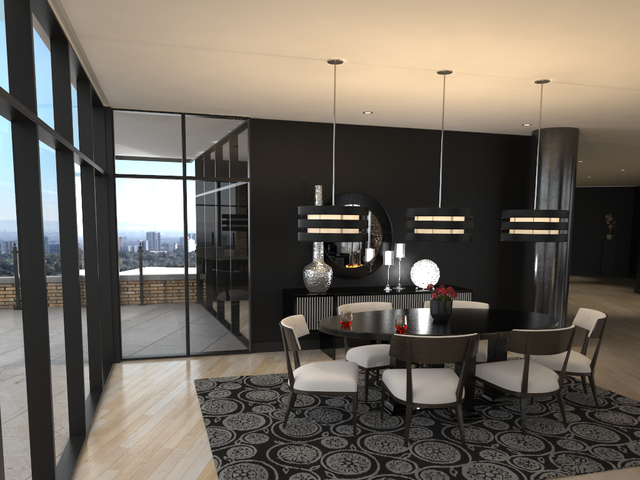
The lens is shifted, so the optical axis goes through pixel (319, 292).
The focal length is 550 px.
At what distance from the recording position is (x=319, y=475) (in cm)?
338

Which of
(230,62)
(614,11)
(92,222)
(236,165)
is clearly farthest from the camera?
(236,165)

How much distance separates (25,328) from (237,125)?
14.0 ft

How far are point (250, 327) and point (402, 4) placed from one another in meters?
4.25

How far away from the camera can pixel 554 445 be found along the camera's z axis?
3877 mm

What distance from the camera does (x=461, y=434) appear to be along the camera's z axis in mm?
3867

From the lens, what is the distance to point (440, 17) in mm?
3188

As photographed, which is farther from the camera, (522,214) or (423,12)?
(522,214)

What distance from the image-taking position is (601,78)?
4.47 metres

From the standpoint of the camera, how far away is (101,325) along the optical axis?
5.48m

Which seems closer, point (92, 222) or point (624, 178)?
point (92, 222)

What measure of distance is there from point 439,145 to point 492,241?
1.47m

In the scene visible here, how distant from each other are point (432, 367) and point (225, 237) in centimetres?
288

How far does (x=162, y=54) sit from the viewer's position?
12.9 ft

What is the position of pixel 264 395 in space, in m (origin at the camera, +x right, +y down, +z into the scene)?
(-0.50, 0.92, 4.92)

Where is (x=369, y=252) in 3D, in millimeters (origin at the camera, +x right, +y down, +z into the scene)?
(612, -499, 6877)

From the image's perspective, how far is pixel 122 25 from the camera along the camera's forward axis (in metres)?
3.37

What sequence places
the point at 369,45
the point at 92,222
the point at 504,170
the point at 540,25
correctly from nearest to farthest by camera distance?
the point at 540,25
the point at 369,45
the point at 92,222
the point at 504,170

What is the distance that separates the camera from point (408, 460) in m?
3.61

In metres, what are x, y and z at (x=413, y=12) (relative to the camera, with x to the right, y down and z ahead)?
(0.53, -1.58, 3.11)

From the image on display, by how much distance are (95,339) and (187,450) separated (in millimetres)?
1717

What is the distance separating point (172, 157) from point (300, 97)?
67.9 inches

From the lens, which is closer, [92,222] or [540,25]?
[540,25]
